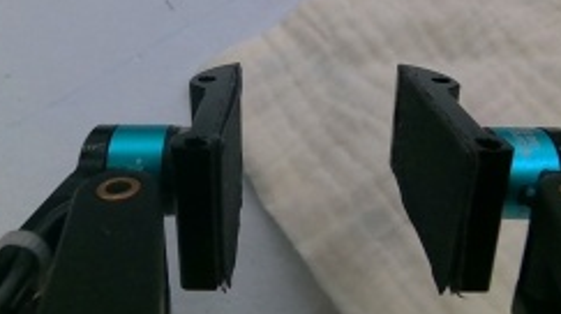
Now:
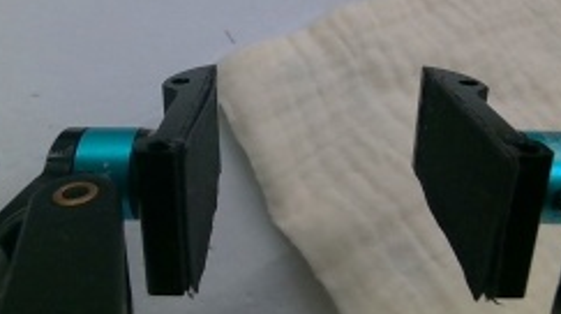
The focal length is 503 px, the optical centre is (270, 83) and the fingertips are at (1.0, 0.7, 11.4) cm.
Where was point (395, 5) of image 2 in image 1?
out of view
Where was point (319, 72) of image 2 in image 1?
[294, 64]
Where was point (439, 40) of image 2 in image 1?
[411, 7]
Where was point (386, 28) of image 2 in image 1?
[356, 7]
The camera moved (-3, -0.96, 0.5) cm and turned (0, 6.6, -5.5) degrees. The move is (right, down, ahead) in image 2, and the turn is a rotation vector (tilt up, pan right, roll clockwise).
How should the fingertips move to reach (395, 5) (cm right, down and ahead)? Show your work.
Match in image 1: out of view, so can't triangulate
Estimated depth: about 18.4 cm
Right of the camera = (x - centre x) * depth / focal length = (395 - 270) * 18.4 / 503 = 4.6 cm
Down from the camera = (y - centre y) * depth / focal length = (5 - 83) * 18.4 / 503 = -2.9 cm
Offset = (right, down, depth) - fingertips = (4.6, -2.9, 18.4) - (1.0, 0.7, 11.4) = (3.6, -3.6, 7.0) cm
If I closed now, would that point be between the fingertips? no
